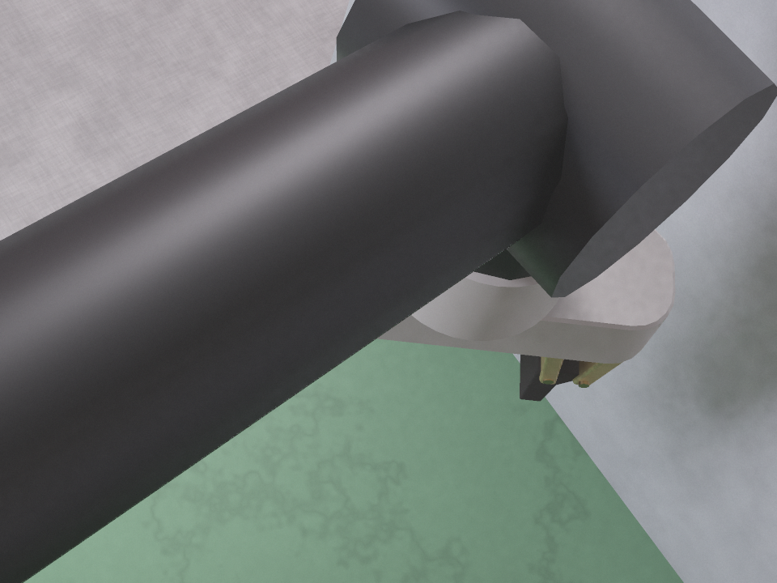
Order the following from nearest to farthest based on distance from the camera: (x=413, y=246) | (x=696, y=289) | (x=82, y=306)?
1. (x=82, y=306)
2. (x=413, y=246)
3. (x=696, y=289)

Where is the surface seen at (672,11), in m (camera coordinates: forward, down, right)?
(0.458, -0.078, 0.080)

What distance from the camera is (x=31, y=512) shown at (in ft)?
1.119

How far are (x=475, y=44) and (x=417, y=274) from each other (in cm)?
6.9

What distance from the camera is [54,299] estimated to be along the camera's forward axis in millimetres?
353

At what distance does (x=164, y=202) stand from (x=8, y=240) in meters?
0.037

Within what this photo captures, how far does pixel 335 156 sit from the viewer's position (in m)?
0.401

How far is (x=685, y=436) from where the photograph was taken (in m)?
0.804

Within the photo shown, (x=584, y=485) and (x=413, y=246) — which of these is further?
(x=584, y=485)

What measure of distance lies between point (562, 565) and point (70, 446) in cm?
55.8

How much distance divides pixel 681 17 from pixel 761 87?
0.097ft

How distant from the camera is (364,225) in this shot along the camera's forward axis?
1.307 ft

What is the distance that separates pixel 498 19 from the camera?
17.72 inches

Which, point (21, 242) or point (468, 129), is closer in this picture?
point (21, 242)

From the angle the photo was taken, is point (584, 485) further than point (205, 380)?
Yes

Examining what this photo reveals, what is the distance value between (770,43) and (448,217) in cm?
25.2

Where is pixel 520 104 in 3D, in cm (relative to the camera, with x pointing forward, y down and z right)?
(43.5, -5.0, 3.5)

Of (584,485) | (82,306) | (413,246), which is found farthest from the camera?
(584,485)

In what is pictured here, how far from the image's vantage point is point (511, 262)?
529mm

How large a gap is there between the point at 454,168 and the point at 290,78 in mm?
1500

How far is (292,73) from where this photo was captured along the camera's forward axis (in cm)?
190.1

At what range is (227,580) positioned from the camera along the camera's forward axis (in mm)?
827

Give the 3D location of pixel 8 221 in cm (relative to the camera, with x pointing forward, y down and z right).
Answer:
(174.7, -7.5, -40.6)
